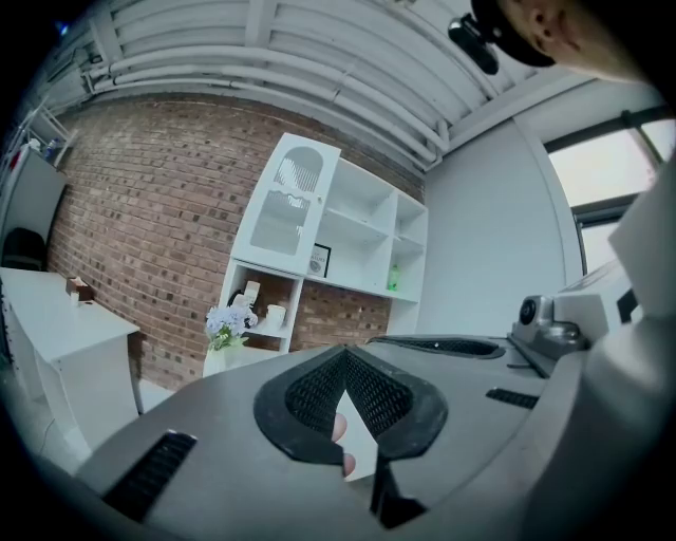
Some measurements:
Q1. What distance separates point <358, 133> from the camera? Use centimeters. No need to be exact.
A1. around 115 centimeters

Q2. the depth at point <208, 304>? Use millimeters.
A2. around 713 millimeters

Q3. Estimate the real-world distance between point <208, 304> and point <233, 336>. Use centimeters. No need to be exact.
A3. around 52 centimeters

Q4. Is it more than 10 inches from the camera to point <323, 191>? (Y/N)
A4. Y

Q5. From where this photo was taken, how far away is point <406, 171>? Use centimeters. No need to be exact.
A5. around 138 centimeters

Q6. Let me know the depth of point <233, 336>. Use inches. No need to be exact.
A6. around 15 inches

